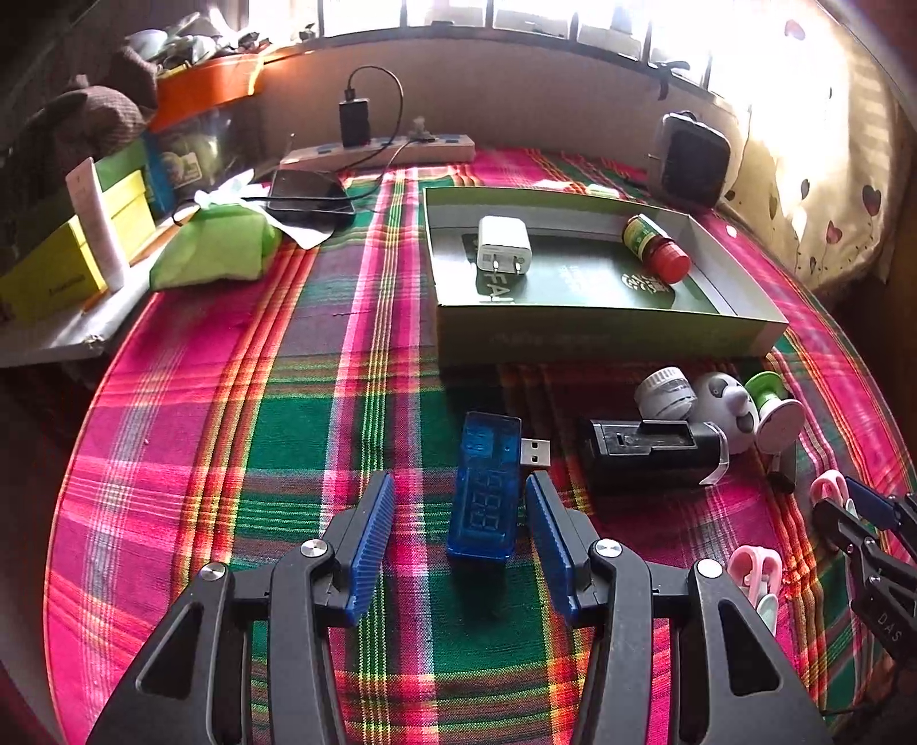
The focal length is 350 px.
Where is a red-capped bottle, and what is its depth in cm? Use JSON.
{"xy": [657, 248], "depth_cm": 21.1}
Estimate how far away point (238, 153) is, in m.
0.39
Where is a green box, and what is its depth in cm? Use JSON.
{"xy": [608, 338], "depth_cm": 15.6}
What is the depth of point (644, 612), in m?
0.05
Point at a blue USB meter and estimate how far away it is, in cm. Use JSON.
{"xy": [485, 493], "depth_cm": 11.3}
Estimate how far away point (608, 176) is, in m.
0.42
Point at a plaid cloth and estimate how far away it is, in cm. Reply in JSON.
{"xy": [230, 436], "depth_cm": 13.6}
